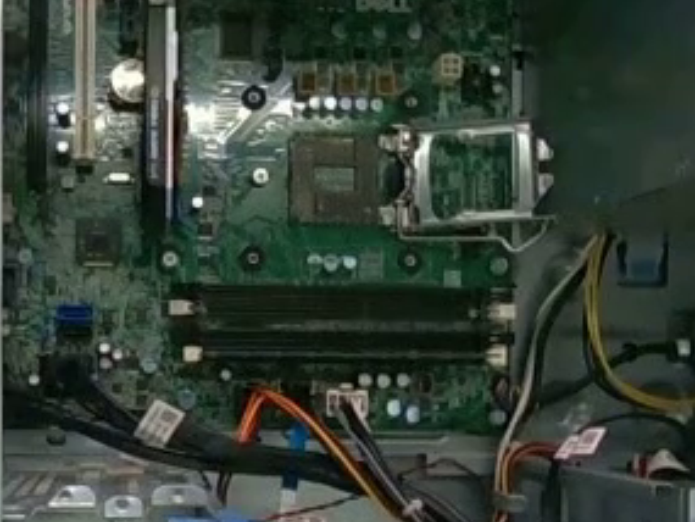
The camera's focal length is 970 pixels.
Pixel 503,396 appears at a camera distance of 46.5 centimeters.
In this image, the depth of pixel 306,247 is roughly 46.2 centimeters.
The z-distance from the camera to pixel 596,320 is 46.4 centimeters.
